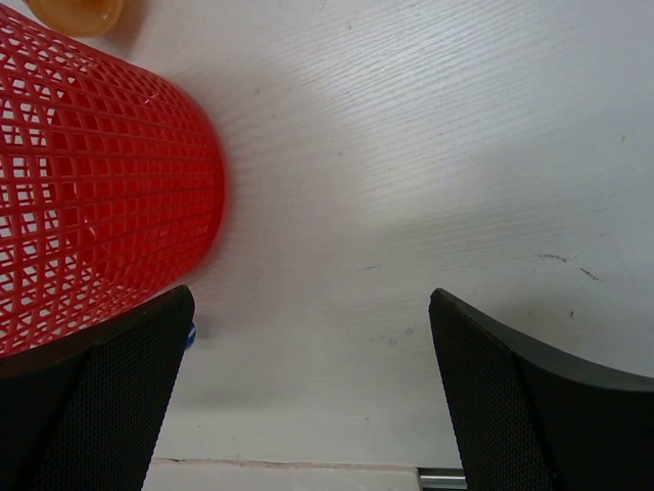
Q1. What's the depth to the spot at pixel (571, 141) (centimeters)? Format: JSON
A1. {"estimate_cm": 22.2}

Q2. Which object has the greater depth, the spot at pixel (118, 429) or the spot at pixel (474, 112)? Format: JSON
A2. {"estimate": "spot at pixel (474, 112)"}

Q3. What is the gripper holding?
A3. Nothing

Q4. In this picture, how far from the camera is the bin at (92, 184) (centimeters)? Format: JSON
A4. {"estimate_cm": 20.1}

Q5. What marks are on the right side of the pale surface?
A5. Small dark scuffs

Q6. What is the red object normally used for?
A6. Holding or storing things

